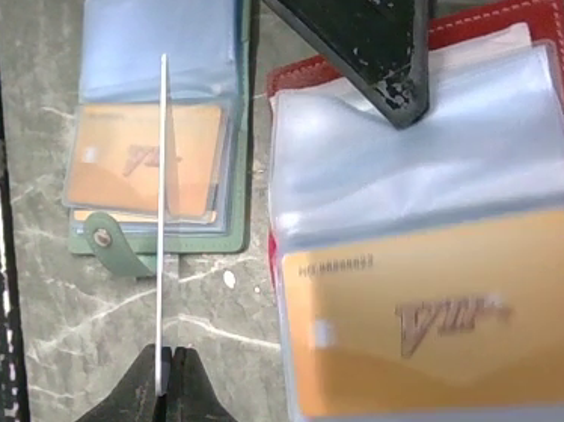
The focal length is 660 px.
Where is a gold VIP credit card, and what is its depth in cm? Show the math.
Pixel: (438, 314)
Edges: (428, 231), (448, 408)
Apparent span = sqrt((448 - 428)**2 + (408 - 231)**2) = 178 px
Physical span ~ 5.5 cm
Distance from the camera = focal length * physical span / apparent span = 660 * 5.5 / 178 = 20.4 cm
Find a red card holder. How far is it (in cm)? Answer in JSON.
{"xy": [536, 8], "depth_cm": 21.0}
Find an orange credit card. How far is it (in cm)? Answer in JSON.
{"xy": [113, 177], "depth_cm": 34.0}
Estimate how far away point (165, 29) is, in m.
0.333
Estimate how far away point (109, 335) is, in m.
0.345
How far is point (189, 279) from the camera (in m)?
0.324
